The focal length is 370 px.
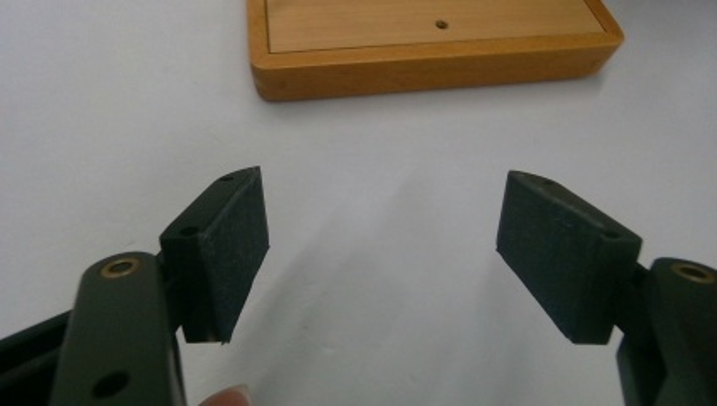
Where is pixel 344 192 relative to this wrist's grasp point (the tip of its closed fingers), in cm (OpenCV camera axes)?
(-1.2, -0.1, 7.0)

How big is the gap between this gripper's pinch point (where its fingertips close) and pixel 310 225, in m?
0.068

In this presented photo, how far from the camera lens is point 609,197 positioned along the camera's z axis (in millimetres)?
184

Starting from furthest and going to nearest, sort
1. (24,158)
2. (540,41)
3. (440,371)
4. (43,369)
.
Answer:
(540,41)
(24,158)
(440,371)
(43,369)

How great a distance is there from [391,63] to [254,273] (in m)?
0.139

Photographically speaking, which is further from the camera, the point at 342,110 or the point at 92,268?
the point at 342,110

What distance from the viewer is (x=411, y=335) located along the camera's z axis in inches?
5.87

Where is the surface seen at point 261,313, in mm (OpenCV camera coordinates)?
(-40, 45, 149)

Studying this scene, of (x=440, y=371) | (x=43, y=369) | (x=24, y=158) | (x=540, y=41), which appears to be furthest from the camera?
(x=540, y=41)

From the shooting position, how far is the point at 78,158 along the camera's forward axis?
0.575ft

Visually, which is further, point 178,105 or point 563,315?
point 178,105

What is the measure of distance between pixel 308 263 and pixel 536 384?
0.341ft

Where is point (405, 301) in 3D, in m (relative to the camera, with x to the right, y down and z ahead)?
(0.020, 0.042, 0.155)

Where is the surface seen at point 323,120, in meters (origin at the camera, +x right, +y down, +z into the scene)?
(-0.019, -0.044, 0.196)

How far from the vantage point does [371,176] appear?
0.182 m

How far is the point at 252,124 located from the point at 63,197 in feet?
0.301

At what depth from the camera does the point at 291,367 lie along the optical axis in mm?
140

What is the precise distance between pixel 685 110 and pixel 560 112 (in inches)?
3.10

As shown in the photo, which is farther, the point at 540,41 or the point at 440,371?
the point at 540,41

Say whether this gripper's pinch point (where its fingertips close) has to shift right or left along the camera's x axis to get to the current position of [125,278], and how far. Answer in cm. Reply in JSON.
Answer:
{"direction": "left", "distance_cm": 4.8}

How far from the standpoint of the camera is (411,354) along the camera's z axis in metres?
0.146

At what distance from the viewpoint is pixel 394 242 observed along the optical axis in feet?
0.549

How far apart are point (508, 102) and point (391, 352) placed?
0.153m

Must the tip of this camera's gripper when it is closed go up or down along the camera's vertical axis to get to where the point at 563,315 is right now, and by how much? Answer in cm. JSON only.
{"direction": "down", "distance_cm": 2.9}

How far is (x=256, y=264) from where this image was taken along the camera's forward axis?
0.327 ft

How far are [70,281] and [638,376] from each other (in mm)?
188

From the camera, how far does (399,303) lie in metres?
0.155
